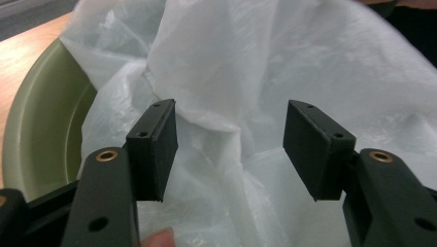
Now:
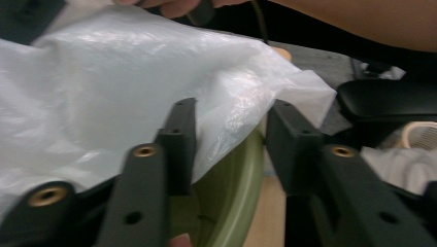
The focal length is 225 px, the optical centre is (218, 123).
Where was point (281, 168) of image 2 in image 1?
on the gripper
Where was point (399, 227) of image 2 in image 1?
on the gripper
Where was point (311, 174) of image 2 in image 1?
on the gripper
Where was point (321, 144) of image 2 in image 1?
on the gripper
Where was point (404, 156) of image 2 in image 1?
out of view
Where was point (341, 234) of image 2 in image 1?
on the gripper
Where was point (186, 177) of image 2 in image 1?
on the gripper
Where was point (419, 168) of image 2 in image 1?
out of view
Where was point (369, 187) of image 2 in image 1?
on the gripper
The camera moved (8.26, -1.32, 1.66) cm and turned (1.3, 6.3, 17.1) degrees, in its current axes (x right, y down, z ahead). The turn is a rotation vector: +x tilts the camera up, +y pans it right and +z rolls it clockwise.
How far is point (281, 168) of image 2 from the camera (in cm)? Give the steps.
In image 1: it moves with the camera, so can't triangulate
Depth ≈ 8.9 cm
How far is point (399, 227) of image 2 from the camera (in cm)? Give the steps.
In image 1: it moves with the camera, so can't triangulate
Depth ≈ 4.7 cm
